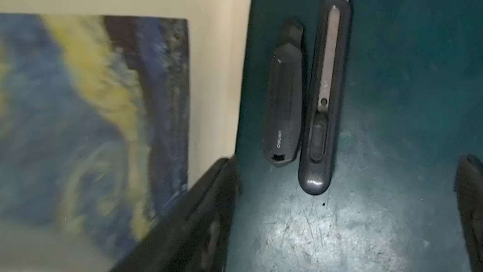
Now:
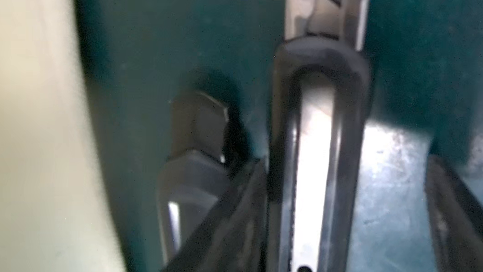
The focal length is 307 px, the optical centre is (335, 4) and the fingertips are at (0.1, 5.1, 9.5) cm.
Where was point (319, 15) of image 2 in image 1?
out of view
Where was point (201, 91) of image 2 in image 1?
[290, 25]
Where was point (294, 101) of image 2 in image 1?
[327, 16]
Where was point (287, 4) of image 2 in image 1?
out of view
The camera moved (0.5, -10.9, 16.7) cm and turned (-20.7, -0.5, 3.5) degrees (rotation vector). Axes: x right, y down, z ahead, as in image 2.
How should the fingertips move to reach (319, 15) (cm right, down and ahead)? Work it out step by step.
In image 1: out of view, so can't triangulate
Estimated depth ~ 8.2 cm
Right of the camera = (x - centre x) * depth / focal length = (319 - 335) * 8.2 / 307 = -0.4 cm
Down from the camera = (y - centre y) * depth / focal length = (15 - 4) * 8.2 / 307 = 0.3 cm
From the fingertips = (right, down, depth) - fingertips = (-0.4, 0.3, 8.2) - (0.1, 5.1, 9.5) = (-0.5, -4.8, -1.3) cm
Between the fingers? no
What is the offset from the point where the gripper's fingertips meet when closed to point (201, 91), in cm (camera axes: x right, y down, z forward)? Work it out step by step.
In image 1: (290, 25)
Lens distortion: small
Without the rotation = (290, 25) rotated by (20.7, 0.5, -3.5) degrees = (289, -86)
Disparity in y = -86 - 91 = -177 px
Pixels from centre = -86 - 4 = -90 px
Depth = (focal length * move down - pixels from centre * move ahead) / disparity = (307 * (-10.9) - (-90) * 16.7) / (-177) = (-3346.3 - (-1503)) / (-177) = -1843.3 / (-177) = 10.4 cm
Right of the camera ~ -4.6 cm
Down from the camera ~ 2.8 cm
From the fingertips = (right, down, depth) - fingertips = (-4.6, 2.8, 10.4) - (0.1, 5.1, 9.5) = (-4.7, -2.3, 0.9) cm
Between the fingers? no
